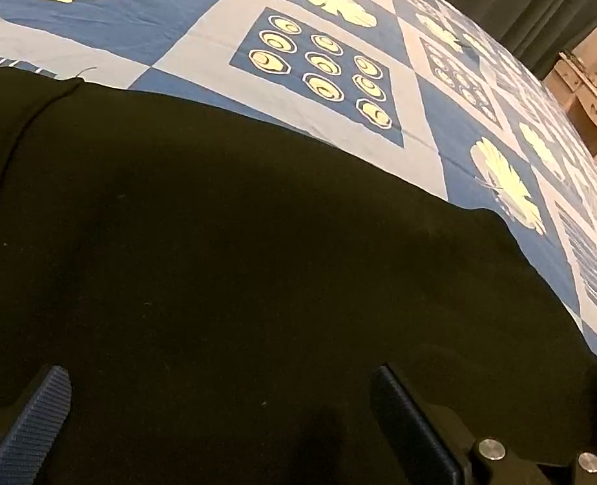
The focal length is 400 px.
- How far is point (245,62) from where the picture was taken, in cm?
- 27.2 cm.
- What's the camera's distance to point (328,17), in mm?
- 427 mm.
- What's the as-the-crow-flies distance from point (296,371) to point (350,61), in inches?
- 12.7 in.
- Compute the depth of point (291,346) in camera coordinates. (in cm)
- 14.6 cm.
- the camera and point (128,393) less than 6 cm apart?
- Nope.
